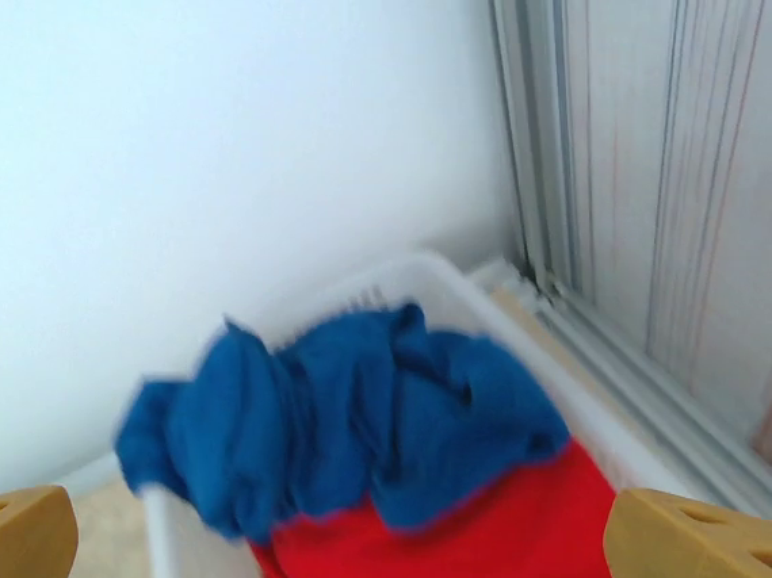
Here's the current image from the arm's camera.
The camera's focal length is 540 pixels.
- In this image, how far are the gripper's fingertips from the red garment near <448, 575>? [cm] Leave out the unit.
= 20.3
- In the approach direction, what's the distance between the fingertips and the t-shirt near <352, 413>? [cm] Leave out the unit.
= 18.5
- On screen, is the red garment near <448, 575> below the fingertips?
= yes
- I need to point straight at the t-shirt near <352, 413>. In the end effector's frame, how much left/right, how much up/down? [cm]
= right: 0.7, down: 11.5
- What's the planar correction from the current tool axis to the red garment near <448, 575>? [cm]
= right: 5.5, down: 16.1
